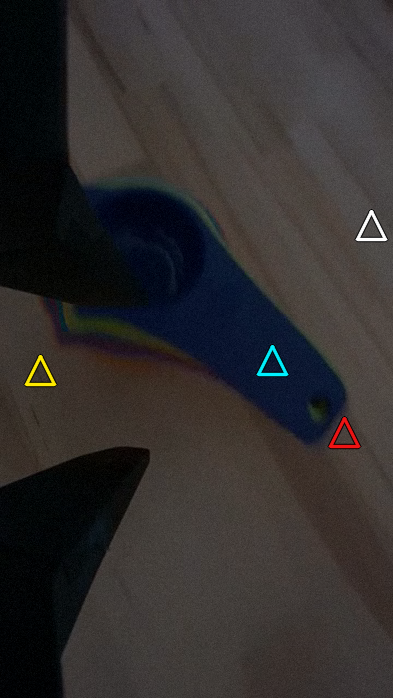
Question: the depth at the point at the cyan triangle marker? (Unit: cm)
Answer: ~13.3 centimeters

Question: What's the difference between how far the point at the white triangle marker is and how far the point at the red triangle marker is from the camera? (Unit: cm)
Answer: ~3.1 centimeters

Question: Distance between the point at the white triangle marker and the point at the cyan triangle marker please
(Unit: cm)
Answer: ~15.6 centimeters

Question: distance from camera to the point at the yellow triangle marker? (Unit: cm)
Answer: ~19.1 centimeters

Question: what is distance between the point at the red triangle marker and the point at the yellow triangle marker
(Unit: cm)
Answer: ~17.2 centimeters

